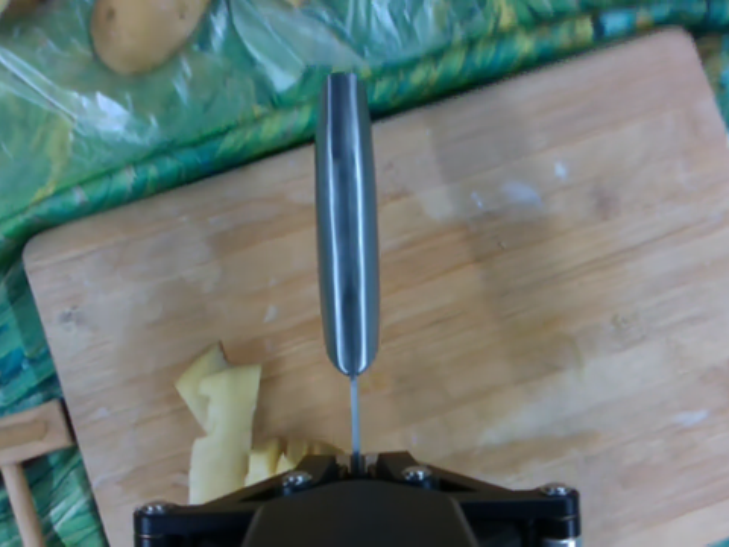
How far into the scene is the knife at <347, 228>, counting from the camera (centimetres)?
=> About 16.9 centimetres from the camera.
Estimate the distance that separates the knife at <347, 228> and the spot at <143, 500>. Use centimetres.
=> Just about 19.2 centimetres.
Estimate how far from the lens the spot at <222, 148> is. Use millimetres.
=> Approximately 301 millimetres.
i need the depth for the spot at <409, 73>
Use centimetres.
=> Approximately 31.3 centimetres.
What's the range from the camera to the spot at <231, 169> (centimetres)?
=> Approximately 31.1 centimetres.
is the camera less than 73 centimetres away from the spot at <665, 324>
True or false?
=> true
